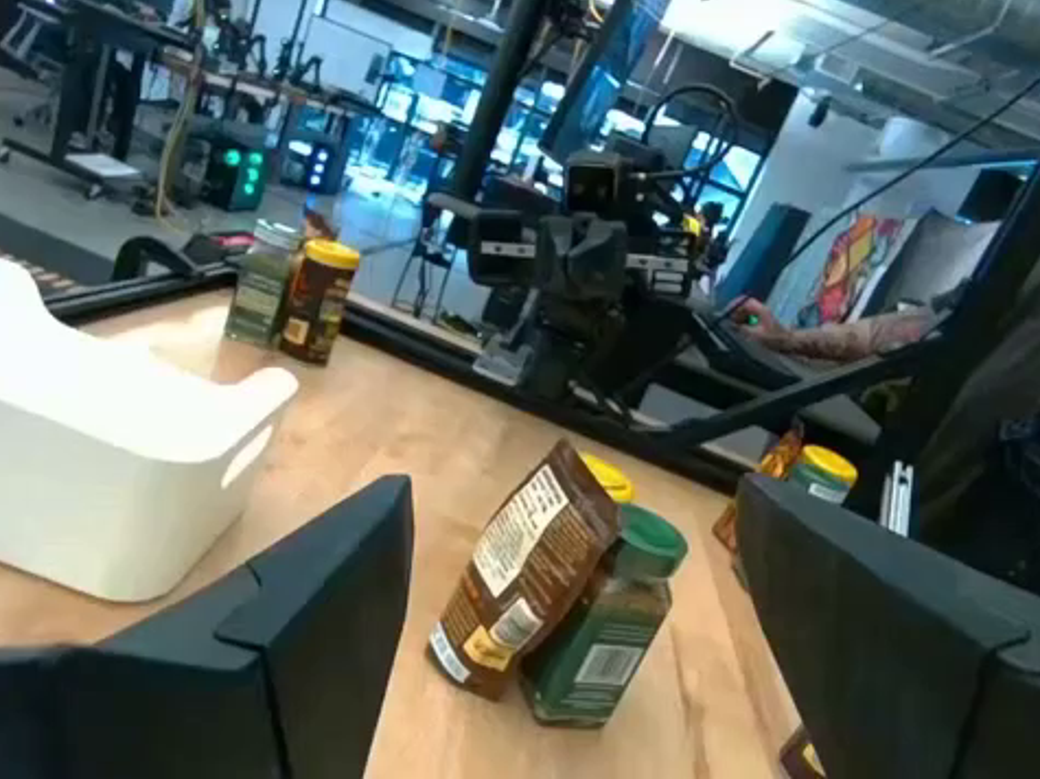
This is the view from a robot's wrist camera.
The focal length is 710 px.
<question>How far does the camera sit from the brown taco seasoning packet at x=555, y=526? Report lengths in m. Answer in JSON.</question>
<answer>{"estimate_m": 0.329}</answer>
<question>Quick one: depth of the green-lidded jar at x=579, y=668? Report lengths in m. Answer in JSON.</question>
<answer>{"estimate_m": 0.335}</answer>
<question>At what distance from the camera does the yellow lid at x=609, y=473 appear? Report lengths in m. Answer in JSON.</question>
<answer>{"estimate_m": 0.363}</answer>
